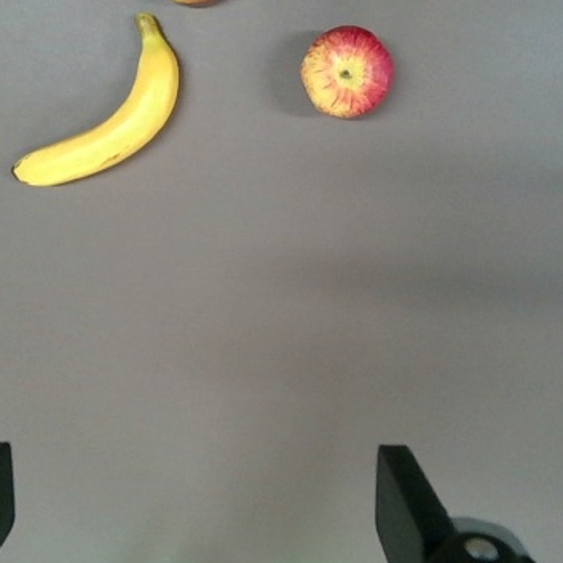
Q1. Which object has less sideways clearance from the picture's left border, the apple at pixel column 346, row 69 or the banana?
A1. The banana

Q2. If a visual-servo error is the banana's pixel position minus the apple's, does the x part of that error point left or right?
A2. Left

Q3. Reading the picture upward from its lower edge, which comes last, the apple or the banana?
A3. The apple

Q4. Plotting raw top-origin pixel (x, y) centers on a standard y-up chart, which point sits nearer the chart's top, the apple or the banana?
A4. The banana

